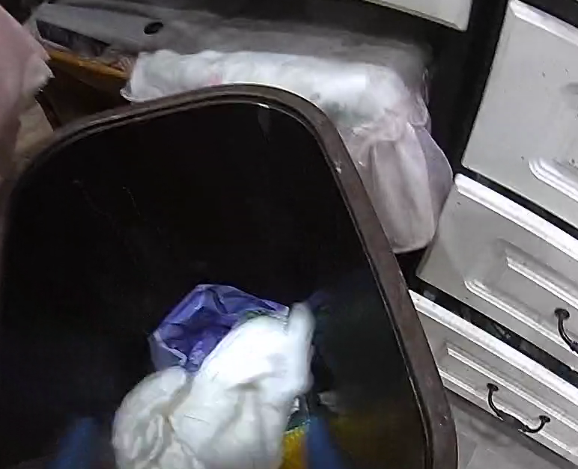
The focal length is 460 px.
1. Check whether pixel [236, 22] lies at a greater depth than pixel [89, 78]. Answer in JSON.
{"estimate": false}
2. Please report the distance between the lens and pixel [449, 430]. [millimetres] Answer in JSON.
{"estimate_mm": 166}
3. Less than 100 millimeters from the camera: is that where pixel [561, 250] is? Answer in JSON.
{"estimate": false}
